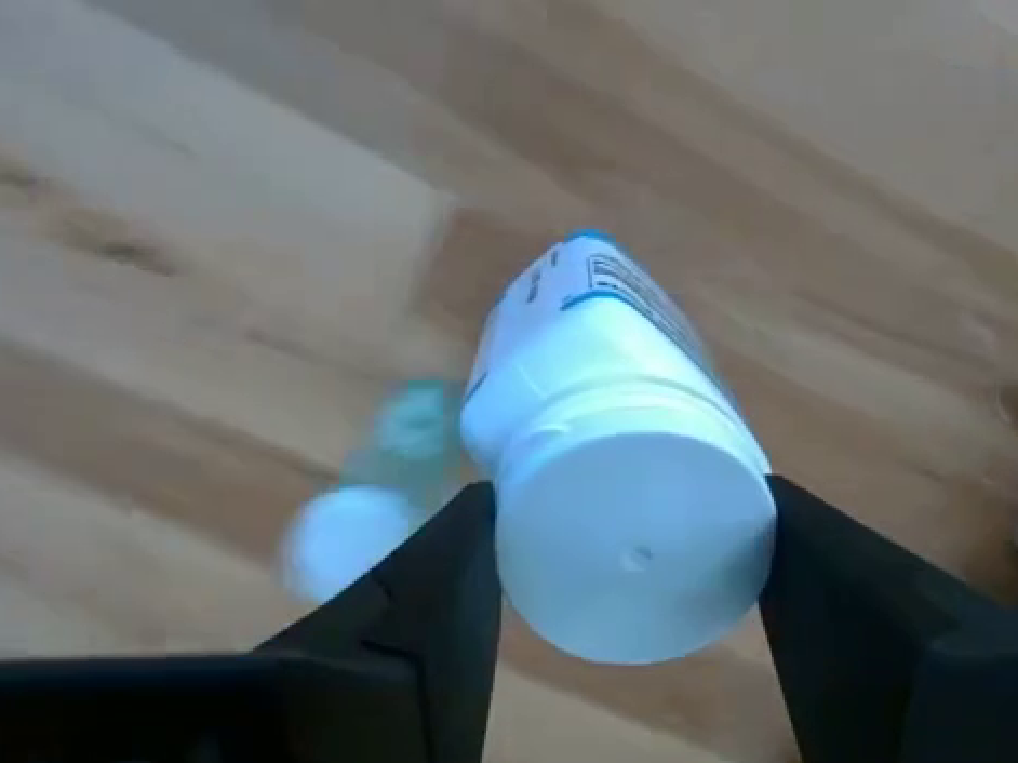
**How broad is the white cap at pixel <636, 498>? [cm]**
around 3.6 centimetres

